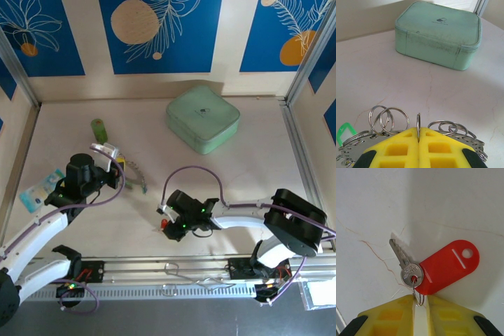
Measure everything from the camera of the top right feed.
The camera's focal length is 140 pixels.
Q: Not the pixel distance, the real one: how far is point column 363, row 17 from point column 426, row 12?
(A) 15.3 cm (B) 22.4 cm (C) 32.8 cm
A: (B)
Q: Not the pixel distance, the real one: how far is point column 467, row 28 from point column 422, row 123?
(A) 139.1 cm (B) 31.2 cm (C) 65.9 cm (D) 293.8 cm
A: (B)
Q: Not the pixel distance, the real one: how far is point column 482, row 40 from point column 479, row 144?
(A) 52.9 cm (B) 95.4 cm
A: (A)
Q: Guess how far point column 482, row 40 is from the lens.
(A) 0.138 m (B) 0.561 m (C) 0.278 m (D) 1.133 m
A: (B)
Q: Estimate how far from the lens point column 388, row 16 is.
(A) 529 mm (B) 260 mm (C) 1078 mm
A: (A)
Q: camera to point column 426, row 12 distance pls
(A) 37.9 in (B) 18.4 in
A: (B)
